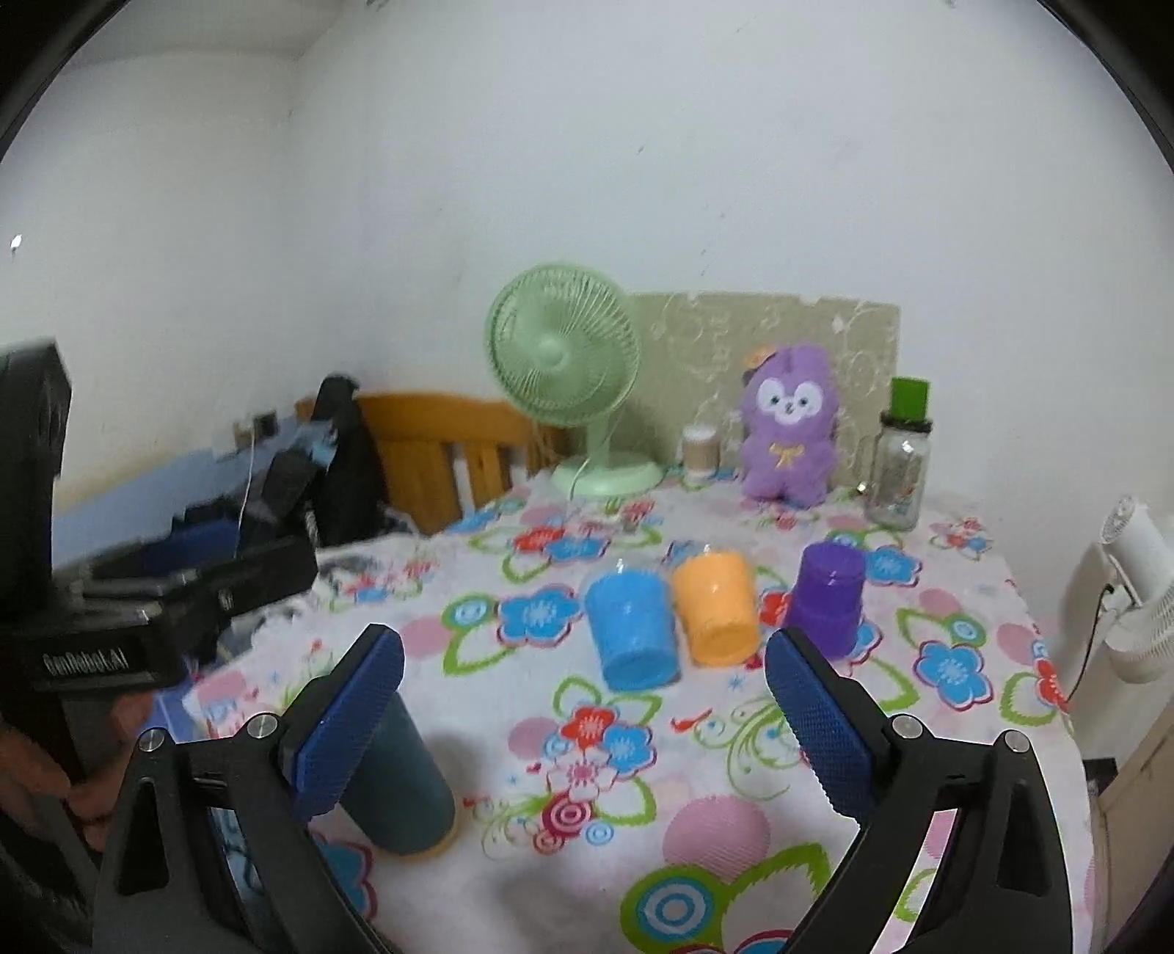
### After a horizontal mirror of the image, is the blue cup @ (x=629, y=607) found to the right or left of the purple cup @ (x=825, y=607)?
right

### Should a rope on the purple plush toy be pulled leftwards to centre it in the frame?
yes

### In a frame centered on the blue cup @ (x=629, y=607) with image x pointing right, is the x coordinate of the purple cup @ (x=825, y=607) positive or negative?
positive

### Suppose the photo fades out column by column, beginning on the left. Is the purple plush toy gone before the middle of the picture?
no

### Making a collage where they overlap and the real depth order is kept, which of the purple cup @ (x=825, y=607) or the purple plush toy goes behind?
the purple plush toy

### Scanning upward from the bottom edge of the image, which of the orange cup @ (x=711, y=584) or the purple plush toy do you hit first?
the orange cup

